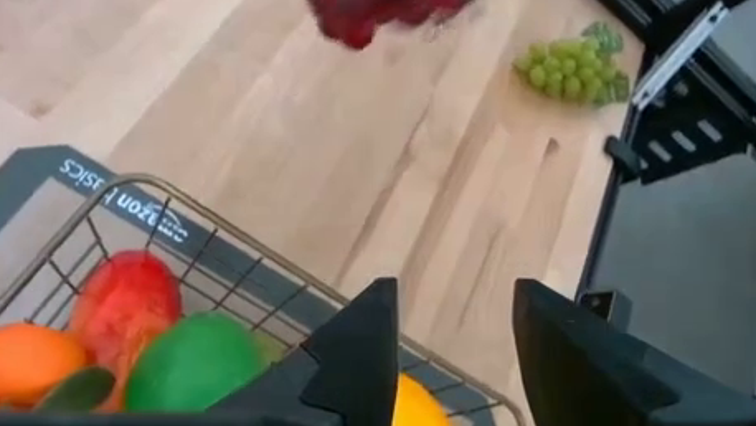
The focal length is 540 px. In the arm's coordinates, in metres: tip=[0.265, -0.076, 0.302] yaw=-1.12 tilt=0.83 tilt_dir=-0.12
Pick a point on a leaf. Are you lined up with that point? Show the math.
Leaf: at (81, 392)
Where the gripper would land if lowered vertically: (243, 356)
Offset right in the image ≈ -0.064 m
Offset up in the image ≈ -0.016 m
Image right, in the arm's axes = (cos(yaw), sin(yaw)) = (cos(-1.12), sin(-1.12)) = (0.436, -0.900)
Image up, in the arm's axes = (-sin(yaw), cos(yaw)) = (0.900, 0.436)
Move = offset right * image right + offset up * image up = -0.064 * (0.436, -0.900) + (-0.016) * (0.900, 0.436) = (-0.042, 0.051) m
Target = tip + move = (0.265, -0.076) + (-0.042, 0.051) = (0.223, -0.025) m
Distance to move = sqrt((-0.042)^2 + 0.051^2) = 0.066 m
Lined up (within 0.02 m)? 0.066 >= 0.02, so no
